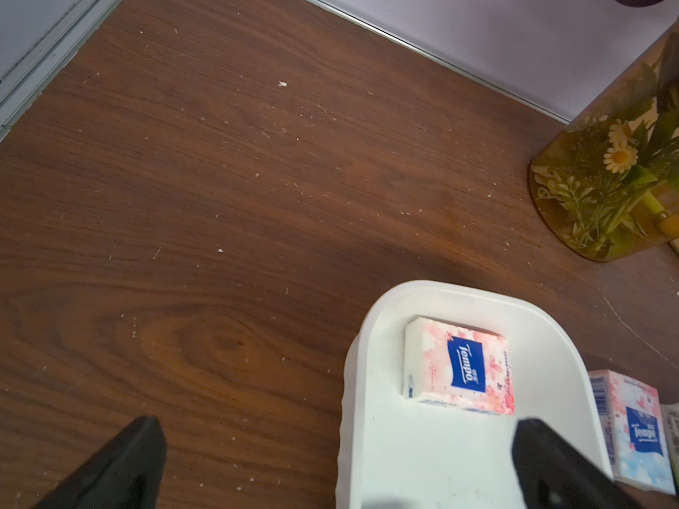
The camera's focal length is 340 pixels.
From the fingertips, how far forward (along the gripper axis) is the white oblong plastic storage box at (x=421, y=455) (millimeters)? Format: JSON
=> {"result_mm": 82}
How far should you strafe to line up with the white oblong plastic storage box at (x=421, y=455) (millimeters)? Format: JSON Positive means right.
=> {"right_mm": 52}
